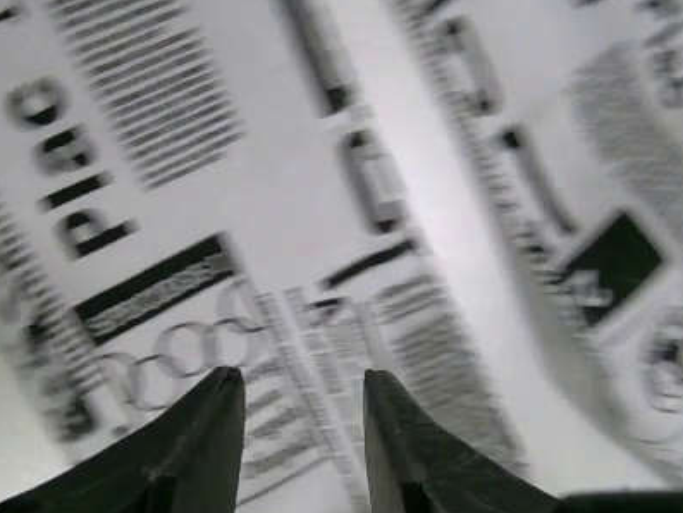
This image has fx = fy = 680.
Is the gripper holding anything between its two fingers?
No, there is nothing gripped between the fingers.

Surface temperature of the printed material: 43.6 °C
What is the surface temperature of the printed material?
43.6 °C

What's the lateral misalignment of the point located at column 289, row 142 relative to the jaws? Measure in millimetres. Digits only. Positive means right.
-7

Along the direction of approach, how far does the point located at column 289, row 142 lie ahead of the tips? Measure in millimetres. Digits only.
105

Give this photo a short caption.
Gripper above black-and-white printed material

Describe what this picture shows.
Two dark gripper fingers reach over blurry white material covered in black newspaper-like print, with a plain pale strip running through it.

